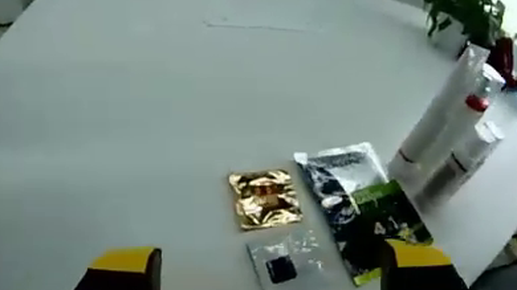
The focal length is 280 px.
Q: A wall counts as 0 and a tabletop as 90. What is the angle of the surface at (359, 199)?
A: 89 degrees
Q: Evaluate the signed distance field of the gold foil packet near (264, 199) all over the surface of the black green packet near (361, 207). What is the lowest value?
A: 1.9 cm
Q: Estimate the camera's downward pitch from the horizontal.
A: 46 degrees
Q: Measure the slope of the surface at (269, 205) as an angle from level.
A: 0 degrees
